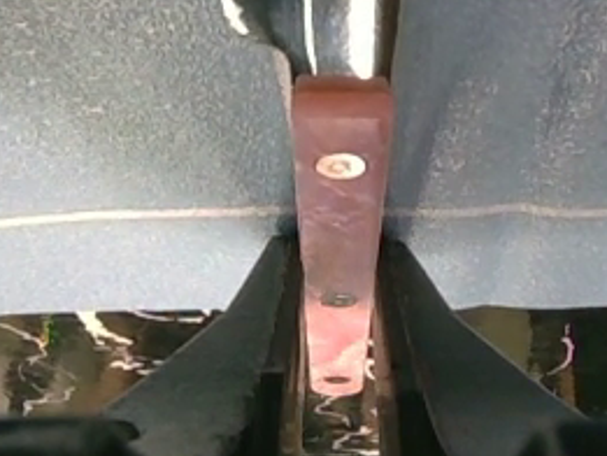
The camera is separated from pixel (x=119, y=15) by 9.5 centimetres.
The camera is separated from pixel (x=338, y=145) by 10.3 centimetres.
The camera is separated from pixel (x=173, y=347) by 21.3 centimetres.
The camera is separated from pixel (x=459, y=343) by 9.8 centimetres.
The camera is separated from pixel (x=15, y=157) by 12.5 centimetres.
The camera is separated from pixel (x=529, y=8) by 9.1 centimetres.
